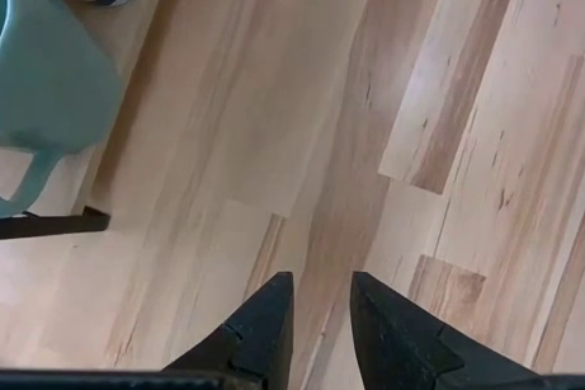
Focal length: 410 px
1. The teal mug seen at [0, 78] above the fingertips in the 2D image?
Yes.
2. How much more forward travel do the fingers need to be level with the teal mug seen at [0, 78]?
2.2 in.
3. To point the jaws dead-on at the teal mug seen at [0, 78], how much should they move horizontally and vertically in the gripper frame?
4.4 in left / 2.1 in up.
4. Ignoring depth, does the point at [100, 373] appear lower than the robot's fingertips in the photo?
Yes.
